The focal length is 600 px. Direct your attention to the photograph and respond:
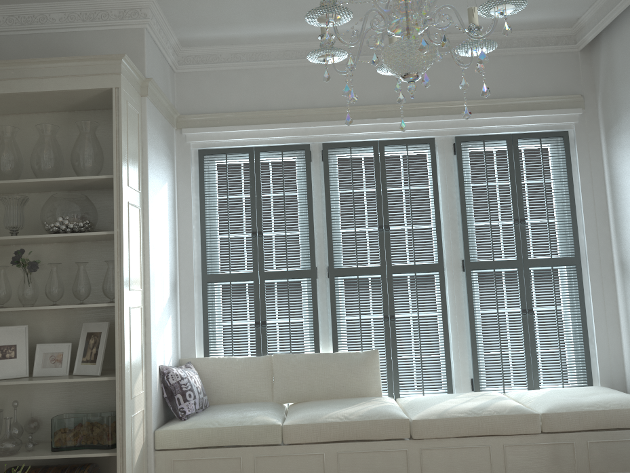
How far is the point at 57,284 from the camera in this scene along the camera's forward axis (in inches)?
139

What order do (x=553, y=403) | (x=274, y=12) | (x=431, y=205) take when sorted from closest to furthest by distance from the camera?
(x=553, y=403)
(x=274, y=12)
(x=431, y=205)

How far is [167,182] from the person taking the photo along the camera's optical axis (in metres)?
4.32

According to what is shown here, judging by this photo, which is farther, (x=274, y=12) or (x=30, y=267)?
(x=274, y=12)

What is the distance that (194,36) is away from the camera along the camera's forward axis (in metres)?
4.46

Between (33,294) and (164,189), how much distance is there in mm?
1123

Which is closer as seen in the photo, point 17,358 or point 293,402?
point 17,358

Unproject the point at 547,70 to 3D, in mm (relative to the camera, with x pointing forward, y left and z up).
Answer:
(4681, -1807, 1287)

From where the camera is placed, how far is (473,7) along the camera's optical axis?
182 cm

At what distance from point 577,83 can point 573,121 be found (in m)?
0.31

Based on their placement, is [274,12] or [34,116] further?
[274,12]

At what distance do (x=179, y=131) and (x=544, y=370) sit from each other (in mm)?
3277

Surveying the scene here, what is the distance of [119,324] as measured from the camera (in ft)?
10.9

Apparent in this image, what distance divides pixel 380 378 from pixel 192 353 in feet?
4.57

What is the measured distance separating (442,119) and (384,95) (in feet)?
1.58

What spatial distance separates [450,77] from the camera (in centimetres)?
468

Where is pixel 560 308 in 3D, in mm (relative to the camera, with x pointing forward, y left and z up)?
(4592, -1860, -544)

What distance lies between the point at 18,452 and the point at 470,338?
10.0 ft

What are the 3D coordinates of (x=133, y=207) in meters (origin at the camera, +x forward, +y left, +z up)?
(3.60, 1.09, 0.18)

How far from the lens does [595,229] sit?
4560 mm

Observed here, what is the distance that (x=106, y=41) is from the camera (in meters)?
3.89

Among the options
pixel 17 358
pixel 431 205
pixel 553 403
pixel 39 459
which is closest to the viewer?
pixel 39 459

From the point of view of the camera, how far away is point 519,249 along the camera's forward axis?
14.8ft
